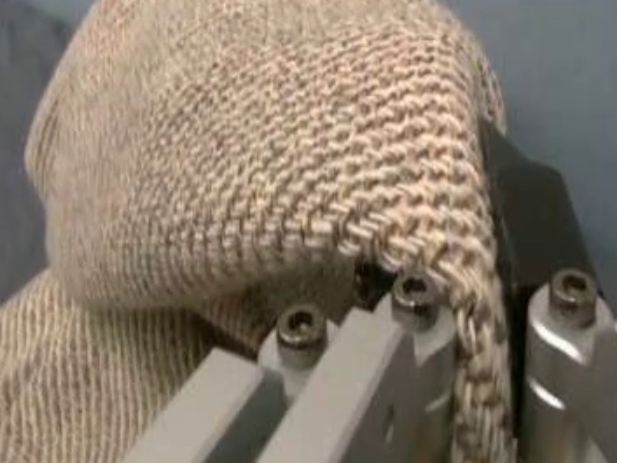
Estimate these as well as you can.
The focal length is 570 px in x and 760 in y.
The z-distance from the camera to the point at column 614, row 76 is 39.3 cm.
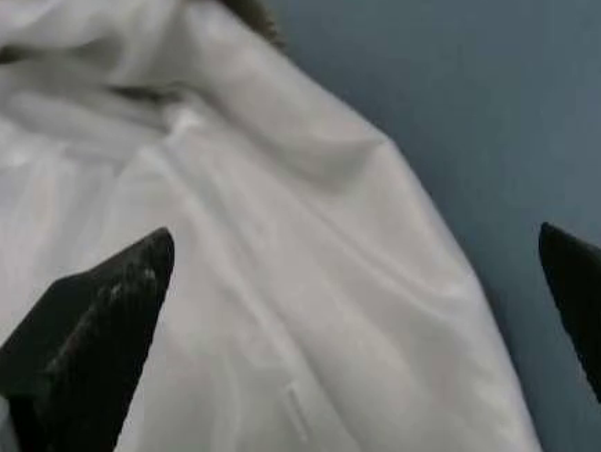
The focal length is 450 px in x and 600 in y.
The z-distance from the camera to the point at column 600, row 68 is 26.1 cm.
